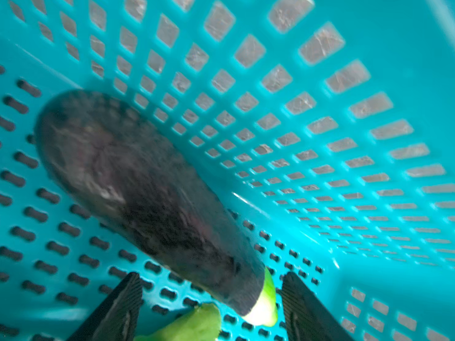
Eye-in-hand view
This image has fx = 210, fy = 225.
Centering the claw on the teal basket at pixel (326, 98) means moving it thirty-eight millimetres to the right and seventy-six millimetres up.
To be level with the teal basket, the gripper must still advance seven millimetres.
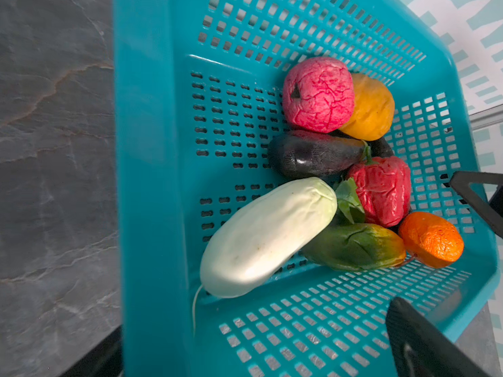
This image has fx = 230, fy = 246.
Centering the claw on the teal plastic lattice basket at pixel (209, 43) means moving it fifty-two millimetres to the left and ninety-nine millimetres up.
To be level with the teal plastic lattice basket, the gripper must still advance one hundred fifty-two millimetres.
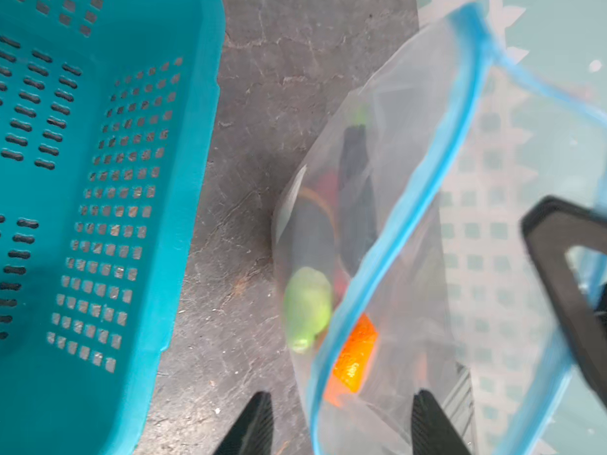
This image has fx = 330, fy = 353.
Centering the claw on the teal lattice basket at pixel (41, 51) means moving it one hundred ninety millimetres to the left and eighty-six millimetres up.
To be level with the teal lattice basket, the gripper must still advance one hundred seventy-seven millimetres.
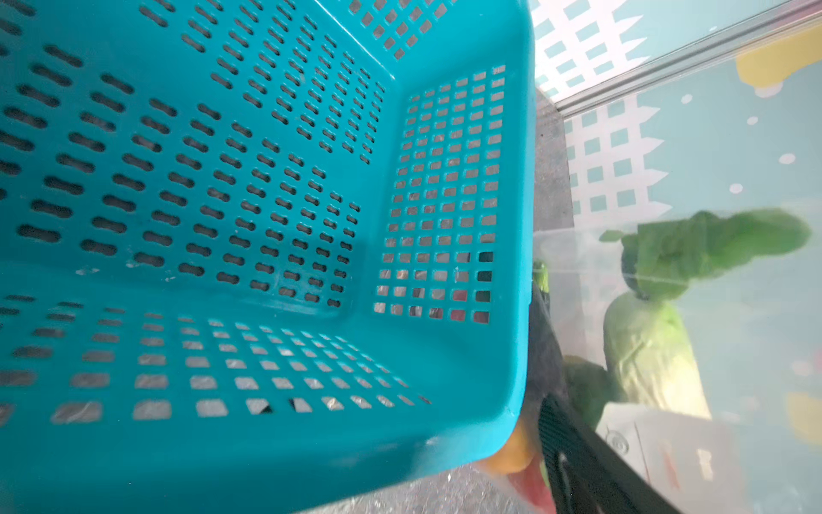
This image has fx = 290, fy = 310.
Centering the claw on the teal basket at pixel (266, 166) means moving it eighty-two millimetres to the left and fifty-three millimetres up.
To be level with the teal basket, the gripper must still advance one hundred four millimetres.
